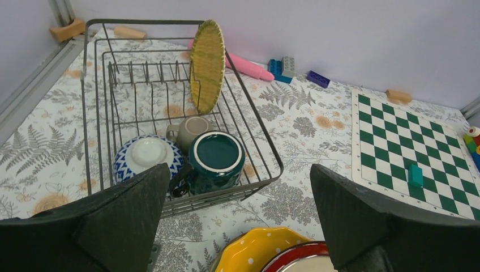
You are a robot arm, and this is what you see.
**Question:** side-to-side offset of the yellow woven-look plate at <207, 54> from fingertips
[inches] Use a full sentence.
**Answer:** The TCP must translate sideways to align with the yellow woven-look plate at <207, 54>, by 2.6 inches to the left.

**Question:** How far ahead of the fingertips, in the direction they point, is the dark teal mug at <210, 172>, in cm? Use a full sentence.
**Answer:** The approach depth from the fingertips to the dark teal mug at <210, 172> is about 9.3 centimetres.

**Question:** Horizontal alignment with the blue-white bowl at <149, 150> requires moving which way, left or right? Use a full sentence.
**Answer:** The blue-white bowl at <149, 150> is positioned to the gripper's left.

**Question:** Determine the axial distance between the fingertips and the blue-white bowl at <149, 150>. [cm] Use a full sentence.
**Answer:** Looking down the gripper's axis, the fingertips are behind the blue-white bowl at <149, 150> by 13.5 centimetres.

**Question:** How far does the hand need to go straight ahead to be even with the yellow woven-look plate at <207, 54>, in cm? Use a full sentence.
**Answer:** The along-axis distance from the fingertips to the yellow woven-look plate at <207, 54> works out to 36.5 centimetres.

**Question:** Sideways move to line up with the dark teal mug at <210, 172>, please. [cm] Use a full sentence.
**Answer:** Compared with the fingertips, the dark teal mug at <210, 172> sits off to the side by 3.9 centimetres to the left.

